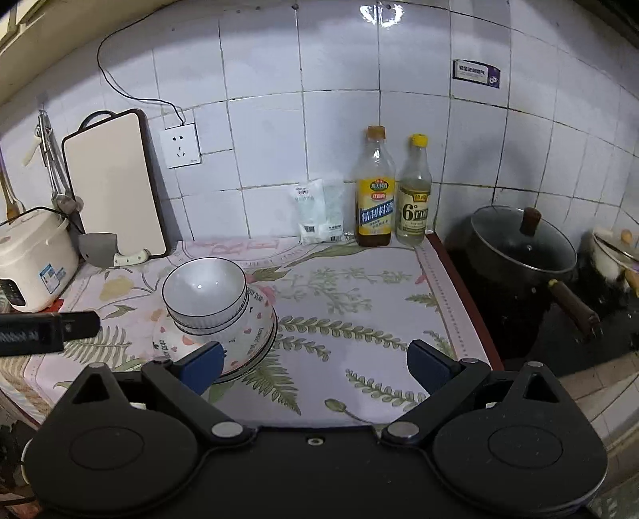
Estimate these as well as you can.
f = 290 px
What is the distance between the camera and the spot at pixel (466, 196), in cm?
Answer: Looks like 62.7 centimetres.
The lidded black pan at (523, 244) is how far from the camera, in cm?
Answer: Roughly 44.8 centimetres.
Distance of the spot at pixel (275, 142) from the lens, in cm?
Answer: Its depth is about 56.4 centimetres.
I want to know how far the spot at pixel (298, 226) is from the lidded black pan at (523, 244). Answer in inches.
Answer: My estimate is 19.4 inches.
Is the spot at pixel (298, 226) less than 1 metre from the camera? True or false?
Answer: true
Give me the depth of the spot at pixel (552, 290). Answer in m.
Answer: Roughly 0.358 metres.
